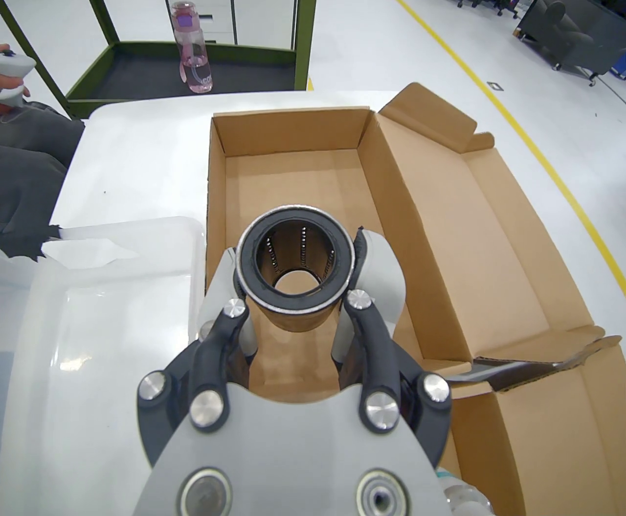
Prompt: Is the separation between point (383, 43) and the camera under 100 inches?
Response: Yes.

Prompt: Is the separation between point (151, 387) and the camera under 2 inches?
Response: No.

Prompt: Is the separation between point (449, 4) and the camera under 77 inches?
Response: No.

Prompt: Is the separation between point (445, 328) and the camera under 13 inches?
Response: Yes.

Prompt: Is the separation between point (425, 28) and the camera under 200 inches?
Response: Yes.

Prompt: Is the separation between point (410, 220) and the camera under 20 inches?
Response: Yes.

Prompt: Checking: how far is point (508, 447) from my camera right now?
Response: 6.2 inches.

